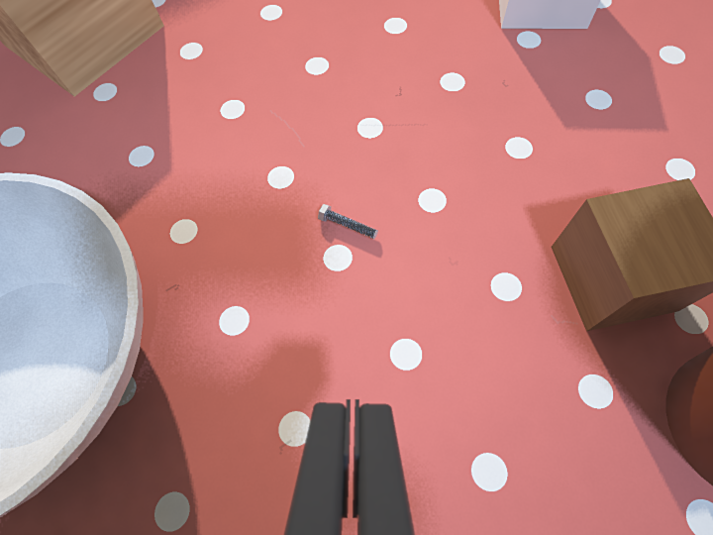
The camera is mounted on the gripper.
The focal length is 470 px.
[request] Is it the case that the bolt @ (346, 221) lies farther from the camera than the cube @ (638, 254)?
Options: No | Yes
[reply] Yes
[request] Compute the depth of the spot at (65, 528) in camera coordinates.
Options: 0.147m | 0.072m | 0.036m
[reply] 0.147m
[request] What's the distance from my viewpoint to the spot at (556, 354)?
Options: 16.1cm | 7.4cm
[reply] 16.1cm
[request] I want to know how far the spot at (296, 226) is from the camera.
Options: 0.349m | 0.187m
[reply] 0.187m
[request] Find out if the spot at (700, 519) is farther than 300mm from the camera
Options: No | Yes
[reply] No
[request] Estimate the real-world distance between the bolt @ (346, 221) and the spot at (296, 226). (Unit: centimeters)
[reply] 2.1cm
